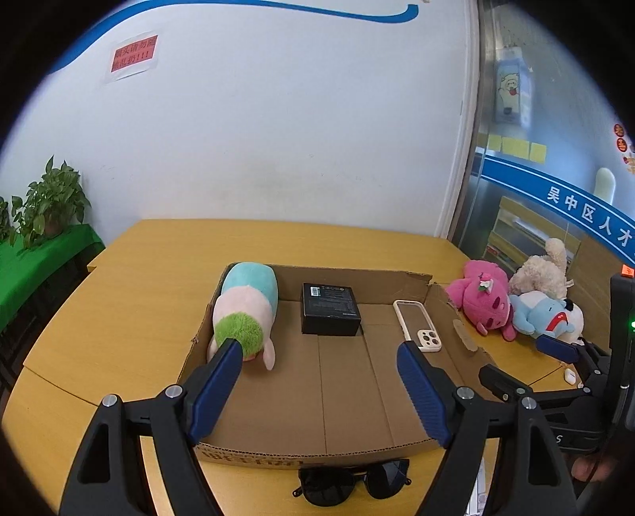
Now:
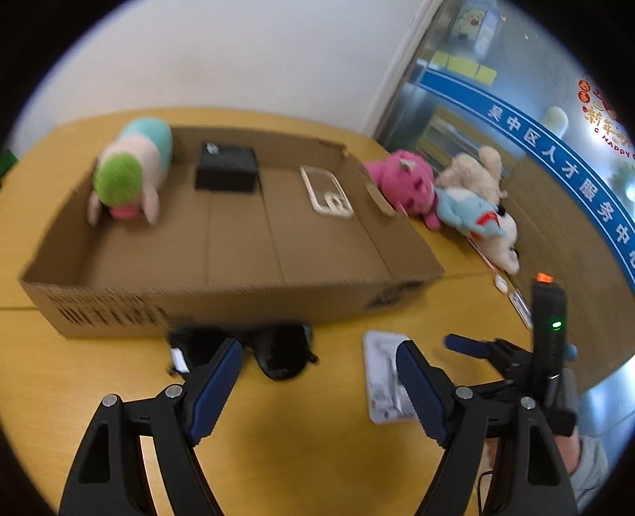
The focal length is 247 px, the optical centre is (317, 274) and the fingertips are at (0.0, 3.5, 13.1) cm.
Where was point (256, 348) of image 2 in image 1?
[365, 478]
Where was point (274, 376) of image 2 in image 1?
[377, 495]
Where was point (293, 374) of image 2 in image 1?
[392, 494]
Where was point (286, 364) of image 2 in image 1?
[387, 486]
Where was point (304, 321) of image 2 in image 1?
[403, 457]
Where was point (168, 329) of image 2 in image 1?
[299, 467]
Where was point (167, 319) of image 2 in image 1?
[301, 464]
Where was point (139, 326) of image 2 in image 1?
[274, 465]
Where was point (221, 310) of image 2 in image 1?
[346, 460]
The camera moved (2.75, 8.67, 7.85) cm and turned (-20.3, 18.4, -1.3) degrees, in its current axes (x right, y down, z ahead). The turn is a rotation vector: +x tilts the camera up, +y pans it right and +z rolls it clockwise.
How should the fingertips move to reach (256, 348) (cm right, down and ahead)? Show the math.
In image 1: (365, 478)
Lens distortion: too large to triangulate
Depth ≈ 21.9 cm
Right of the camera ≈ -5.7 cm
Down from the camera ≈ 6.9 cm
Offset = (right, down, depth) - fingertips = (-5.7, 6.9, 21.9) - (0.0, 3.5, 13.1) = (-5.7, 3.4, 8.8) cm
Would closing now pinch that exact spot? no
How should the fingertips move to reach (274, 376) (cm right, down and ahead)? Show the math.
In image 1: (377, 495)
Lens distortion: too large to triangulate
Depth ≈ 21.4 cm
Right of the camera ≈ -4.0 cm
Down from the camera ≈ 9.4 cm
Offset = (right, down, depth) - fingertips = (-4.0, 9.4, 21.4) - (0.0, 3.5, 13.1) = (-4.0, 5.9, 8.3) cm
Would closing now pinch that exact spot? no
